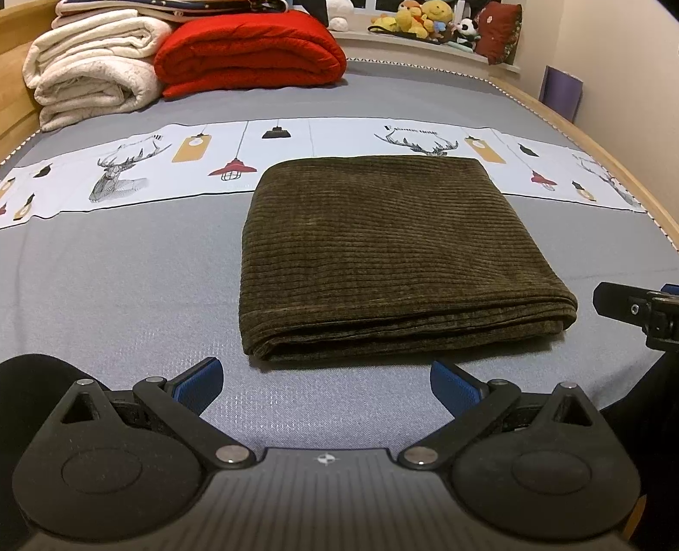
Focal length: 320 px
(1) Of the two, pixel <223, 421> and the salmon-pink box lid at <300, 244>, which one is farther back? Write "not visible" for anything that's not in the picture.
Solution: not visible
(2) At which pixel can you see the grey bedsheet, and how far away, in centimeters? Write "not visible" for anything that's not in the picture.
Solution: <101, 275>, 31.3 cm
